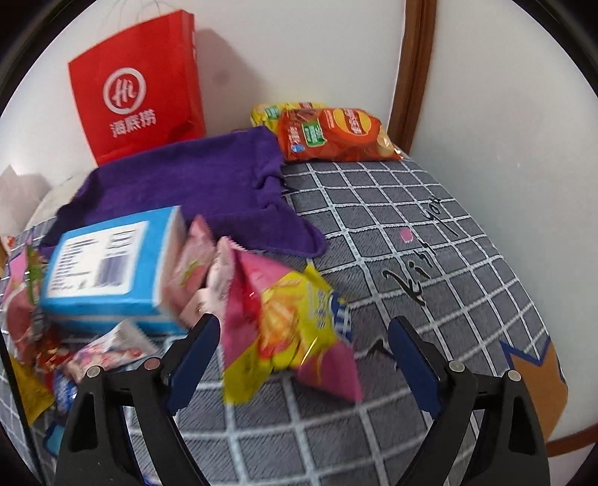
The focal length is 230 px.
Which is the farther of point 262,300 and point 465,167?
point 465,167

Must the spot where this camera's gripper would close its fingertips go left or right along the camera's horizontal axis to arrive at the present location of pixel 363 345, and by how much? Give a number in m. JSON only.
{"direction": "right", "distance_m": 0.043}

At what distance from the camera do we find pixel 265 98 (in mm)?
408

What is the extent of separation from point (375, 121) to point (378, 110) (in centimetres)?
24.0

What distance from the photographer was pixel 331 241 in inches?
8.66

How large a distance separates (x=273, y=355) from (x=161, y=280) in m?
0.083

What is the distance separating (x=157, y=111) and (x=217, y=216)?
0.889 feet

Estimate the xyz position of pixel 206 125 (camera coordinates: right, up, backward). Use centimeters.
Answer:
(-21.0, 28.1, -41.2)

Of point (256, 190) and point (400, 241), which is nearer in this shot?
point (400, 241)

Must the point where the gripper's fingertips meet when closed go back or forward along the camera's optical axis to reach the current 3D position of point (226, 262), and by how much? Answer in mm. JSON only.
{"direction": "forward", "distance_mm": 31}

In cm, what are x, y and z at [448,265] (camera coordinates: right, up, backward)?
(15.2, -1.2, -20.7)

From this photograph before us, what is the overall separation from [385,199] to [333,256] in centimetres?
12.5

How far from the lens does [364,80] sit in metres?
0.419

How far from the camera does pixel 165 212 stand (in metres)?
0.156

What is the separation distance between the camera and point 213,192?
266mm

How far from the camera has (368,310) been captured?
17.4 centimetres

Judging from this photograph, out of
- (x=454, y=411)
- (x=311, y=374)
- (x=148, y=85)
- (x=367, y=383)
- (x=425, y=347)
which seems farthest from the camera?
(x=148, y=85)

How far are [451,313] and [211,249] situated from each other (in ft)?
0.689

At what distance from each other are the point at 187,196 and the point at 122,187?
0.504 feet

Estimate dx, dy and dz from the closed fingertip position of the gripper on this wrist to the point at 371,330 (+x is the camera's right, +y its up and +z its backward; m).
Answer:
(0.051, -0.022, -0.035)

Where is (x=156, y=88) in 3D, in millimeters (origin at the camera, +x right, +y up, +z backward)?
(-232, 261, -234)

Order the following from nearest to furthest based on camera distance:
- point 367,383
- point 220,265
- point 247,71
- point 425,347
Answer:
1. point 425,347
2. point 367,383
3. point 220,265
4. point 247,71

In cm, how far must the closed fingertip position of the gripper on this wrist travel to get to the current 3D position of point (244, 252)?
6.2

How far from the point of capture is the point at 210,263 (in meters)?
0.159

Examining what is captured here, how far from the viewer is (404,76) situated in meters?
0.394

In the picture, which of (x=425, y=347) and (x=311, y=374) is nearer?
(x=425, y=347)

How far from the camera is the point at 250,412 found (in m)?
0.122
